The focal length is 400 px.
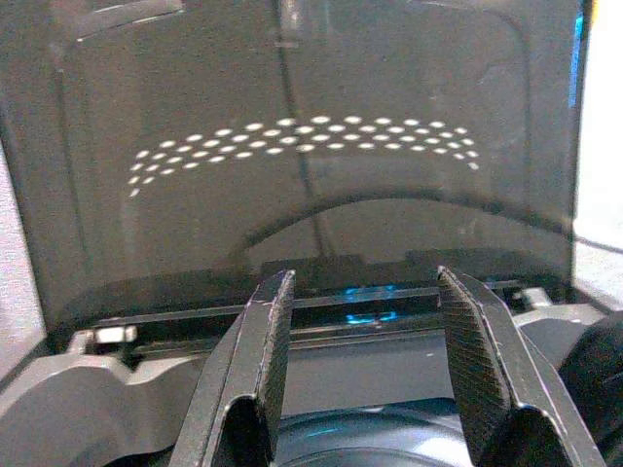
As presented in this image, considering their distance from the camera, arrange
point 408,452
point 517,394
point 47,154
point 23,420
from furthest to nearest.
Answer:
1. point 408,452
2. point 47,154
3. point 23,420
4. point 517,394

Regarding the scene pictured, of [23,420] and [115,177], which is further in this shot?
[115,177]

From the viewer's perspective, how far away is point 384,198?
1.057ft

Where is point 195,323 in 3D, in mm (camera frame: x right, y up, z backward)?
(-101, -77, -331)

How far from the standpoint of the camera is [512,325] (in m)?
0.078

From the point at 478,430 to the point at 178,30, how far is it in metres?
0.295

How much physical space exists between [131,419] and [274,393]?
0.963ft

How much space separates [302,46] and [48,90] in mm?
183

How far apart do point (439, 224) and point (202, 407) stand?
0.295m

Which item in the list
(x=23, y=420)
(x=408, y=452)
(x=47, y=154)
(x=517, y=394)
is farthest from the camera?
(x=408, y=452)

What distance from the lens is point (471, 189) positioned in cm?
32.3

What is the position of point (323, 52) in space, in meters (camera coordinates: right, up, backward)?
(0.007, 0.132, -0.286)

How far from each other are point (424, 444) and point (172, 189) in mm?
355

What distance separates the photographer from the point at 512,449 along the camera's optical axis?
0.068 m

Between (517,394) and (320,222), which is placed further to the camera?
(320,222)

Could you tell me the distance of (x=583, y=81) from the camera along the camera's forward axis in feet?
0.992

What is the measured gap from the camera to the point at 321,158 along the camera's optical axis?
1.010ft

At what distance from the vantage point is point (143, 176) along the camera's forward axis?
300 millimetres

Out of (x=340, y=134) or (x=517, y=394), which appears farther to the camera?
(x=340, y=134)

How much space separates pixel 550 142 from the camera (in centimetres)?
31.3

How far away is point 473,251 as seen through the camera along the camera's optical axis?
337 millimetres

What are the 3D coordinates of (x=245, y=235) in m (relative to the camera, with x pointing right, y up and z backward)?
(-0.056, -0.003, -0.321)

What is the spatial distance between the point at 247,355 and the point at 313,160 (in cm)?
24.8
